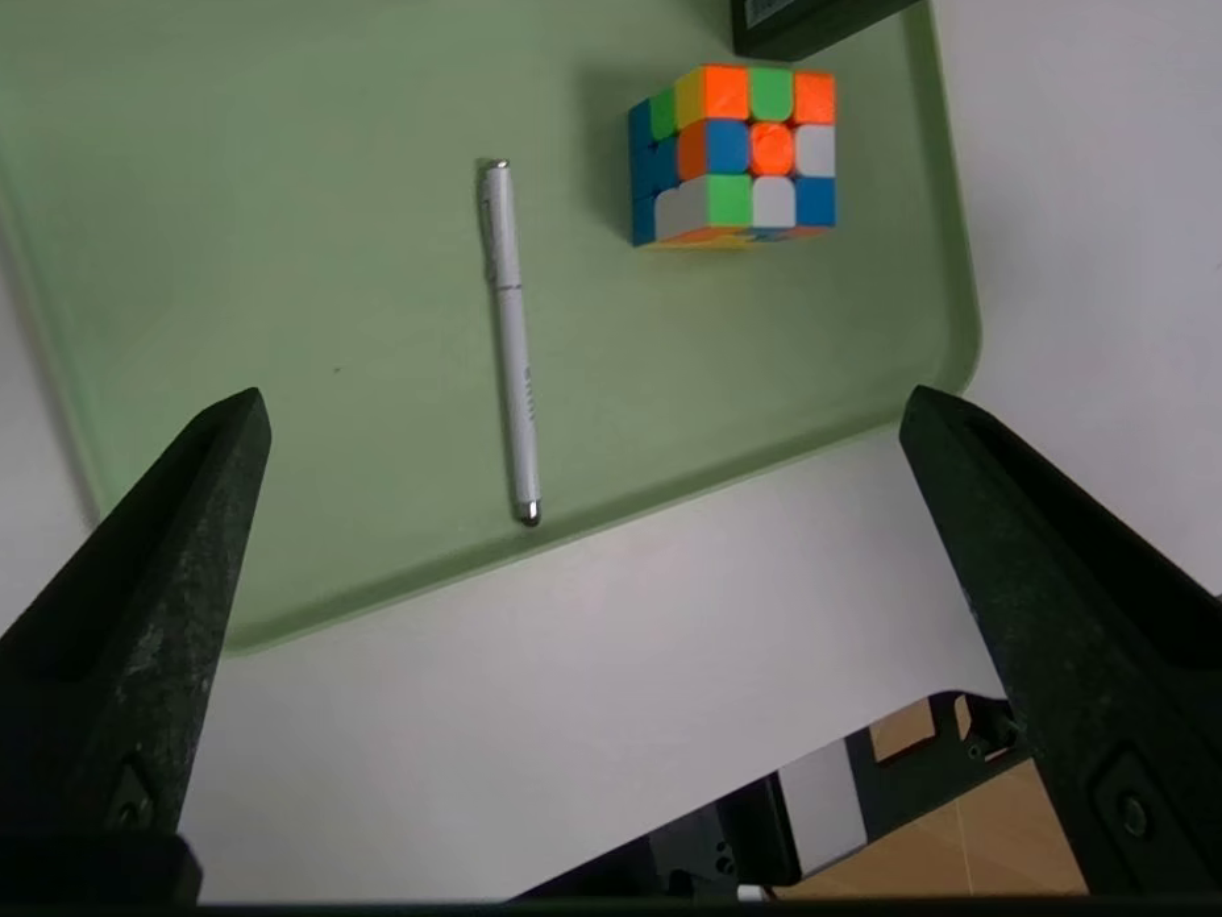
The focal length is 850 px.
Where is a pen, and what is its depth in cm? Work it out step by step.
Location: (511, 337)
Edges: (491, 160), (526, 526)
Span in pixels = √((526 - 491)² + (526 - 160)²) = 368 px
True span ≈ 14.1 cm
Depth = focal length × true span / span in pixels = 850 × 14.1 / 368 = 32.6 cm
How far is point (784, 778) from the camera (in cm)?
39.5
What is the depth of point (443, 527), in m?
0.33
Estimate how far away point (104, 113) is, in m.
0.28
